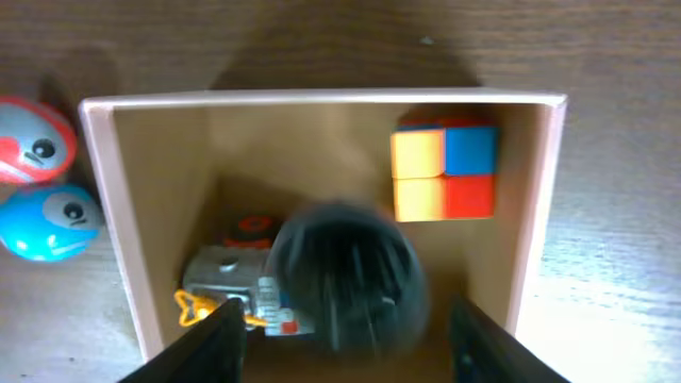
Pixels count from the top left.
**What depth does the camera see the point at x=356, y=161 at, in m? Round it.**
Approx. 0.24 metres.

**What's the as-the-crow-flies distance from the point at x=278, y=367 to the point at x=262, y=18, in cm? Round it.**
Approx. 23 centimetres.

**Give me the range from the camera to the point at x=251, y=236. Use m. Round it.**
Approx. 0.23 metres.

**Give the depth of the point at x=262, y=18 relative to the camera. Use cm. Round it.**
Approx. 22 centimetres.

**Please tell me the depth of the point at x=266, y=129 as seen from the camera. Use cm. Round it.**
Approx. 24 centimetres.

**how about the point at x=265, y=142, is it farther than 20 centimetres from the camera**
Yes.

